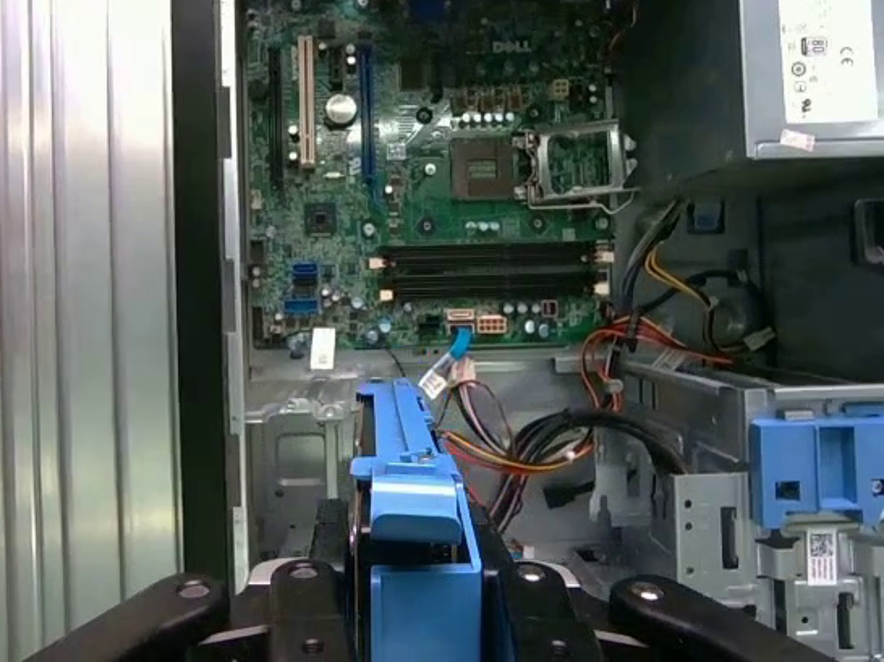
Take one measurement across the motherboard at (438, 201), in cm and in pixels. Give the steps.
Real size ~ 22.5 cm
Edge pixels: (436, 13), (441, 343)
Size in pixels = sqrt((441 - 436)**2 + (343 - 13)**2) = 330 px
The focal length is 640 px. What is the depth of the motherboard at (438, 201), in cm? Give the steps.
Distance = focal length * real size / size in pixels = 640 * 22.5 / 330 = 43.6 cm
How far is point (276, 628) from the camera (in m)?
0.09
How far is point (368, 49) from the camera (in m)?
0.43
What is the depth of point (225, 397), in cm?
27.7
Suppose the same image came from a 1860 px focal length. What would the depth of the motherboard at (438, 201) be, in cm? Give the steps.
Distance = focal length * real size / size in pixels = 1860 * 22.5 / 330 = 126.8 cm
